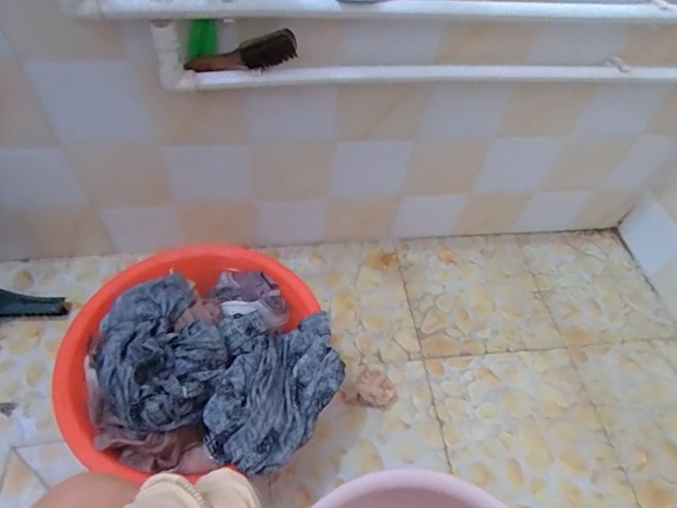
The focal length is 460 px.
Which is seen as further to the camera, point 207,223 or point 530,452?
point 207,223

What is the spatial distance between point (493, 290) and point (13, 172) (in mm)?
891

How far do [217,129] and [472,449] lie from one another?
67.3 centimetres

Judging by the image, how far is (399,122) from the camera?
751 mm

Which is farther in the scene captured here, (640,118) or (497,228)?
(497,228)

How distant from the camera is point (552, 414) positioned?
0.805 metres

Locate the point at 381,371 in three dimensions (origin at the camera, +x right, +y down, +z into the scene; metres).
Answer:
(0.076, 0.207, 0.804)

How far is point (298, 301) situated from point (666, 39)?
71.9 cm

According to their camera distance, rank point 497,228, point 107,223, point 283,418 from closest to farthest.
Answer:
point 283,418, point 107,223, point 497,228

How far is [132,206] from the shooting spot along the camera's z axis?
86.3cm

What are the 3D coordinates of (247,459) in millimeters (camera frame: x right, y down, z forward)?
(-114, 258, 573)

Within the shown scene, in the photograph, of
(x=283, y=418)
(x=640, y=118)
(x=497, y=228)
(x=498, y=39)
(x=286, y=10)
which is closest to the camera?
(x=286, y=10)

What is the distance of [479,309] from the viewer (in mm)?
924

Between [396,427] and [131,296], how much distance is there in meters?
0.482

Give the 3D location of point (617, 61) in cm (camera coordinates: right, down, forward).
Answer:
(44.6, -30.7, 72.9)

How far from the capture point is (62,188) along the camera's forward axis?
2.567 feet

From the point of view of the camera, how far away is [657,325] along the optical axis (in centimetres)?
91.9

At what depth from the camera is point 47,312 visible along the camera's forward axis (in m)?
0.798

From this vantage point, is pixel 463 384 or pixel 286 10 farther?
pixel 463 384

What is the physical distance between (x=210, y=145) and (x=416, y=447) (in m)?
0.612

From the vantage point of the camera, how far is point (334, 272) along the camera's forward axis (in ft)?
3.148

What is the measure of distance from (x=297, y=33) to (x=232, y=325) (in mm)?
425

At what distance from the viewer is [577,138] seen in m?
0.810
